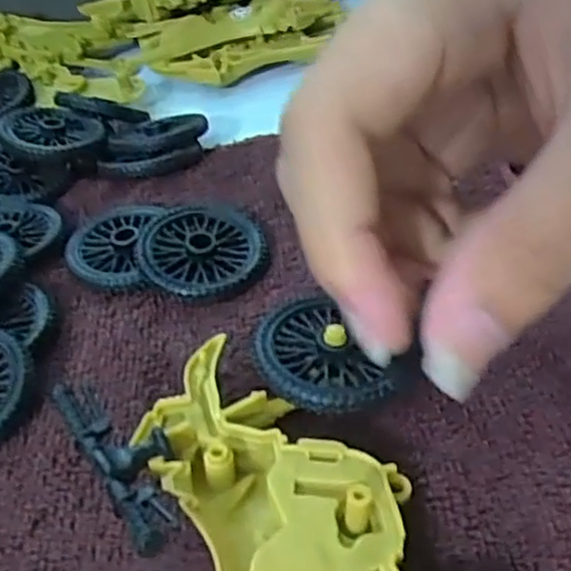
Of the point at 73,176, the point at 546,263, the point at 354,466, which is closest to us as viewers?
the point at 546,263

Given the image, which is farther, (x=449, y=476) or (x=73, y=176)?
(x=73, y=176)

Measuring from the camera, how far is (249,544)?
0.446 feet

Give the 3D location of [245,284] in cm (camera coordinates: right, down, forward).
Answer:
(-1.2, 0.0, 20.5)

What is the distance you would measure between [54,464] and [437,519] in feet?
0.29

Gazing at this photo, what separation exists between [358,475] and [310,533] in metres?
0.02

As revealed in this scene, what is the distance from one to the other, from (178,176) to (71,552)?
14.4 centimetres

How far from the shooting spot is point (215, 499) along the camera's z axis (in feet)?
0.48

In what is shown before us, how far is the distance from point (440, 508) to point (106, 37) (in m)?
0.31

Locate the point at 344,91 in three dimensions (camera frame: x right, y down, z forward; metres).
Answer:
(0.010, -0.033, 0.119)

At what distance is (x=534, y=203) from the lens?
0.12 metres

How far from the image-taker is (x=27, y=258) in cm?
22.3

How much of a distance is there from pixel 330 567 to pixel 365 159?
0.242ft

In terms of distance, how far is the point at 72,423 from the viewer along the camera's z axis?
0.572ft

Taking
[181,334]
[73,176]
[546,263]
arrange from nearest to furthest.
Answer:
[546,263]
[181,334]
[73,176]

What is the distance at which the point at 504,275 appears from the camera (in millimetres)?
126

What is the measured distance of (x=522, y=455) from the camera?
0.494 feet

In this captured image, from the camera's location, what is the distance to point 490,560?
0.436 ft

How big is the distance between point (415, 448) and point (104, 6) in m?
0.30

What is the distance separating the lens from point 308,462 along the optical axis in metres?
0.15

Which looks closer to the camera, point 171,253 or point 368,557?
point 368,557

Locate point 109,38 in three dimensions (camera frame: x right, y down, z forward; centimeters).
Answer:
(-9.2, -12.9, 37.3)

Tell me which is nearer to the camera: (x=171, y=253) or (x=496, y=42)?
(x=496, y=42)
